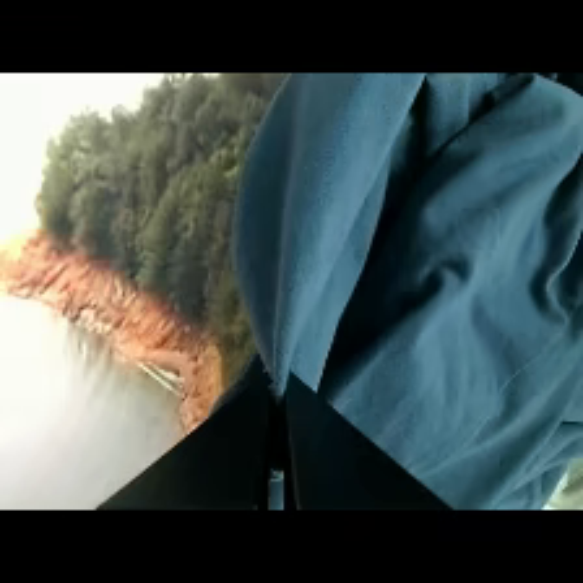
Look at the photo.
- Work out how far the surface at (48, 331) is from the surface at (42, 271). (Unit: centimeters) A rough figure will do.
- 2 centimeters.
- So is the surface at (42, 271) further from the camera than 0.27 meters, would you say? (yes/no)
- No.
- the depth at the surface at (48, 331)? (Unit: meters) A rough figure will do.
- 0.22 meters.
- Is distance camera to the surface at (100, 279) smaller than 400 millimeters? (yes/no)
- Yes.
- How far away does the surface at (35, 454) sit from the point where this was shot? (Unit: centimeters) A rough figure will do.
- 23 centimeters.
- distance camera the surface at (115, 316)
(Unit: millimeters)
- 231 millimeters.
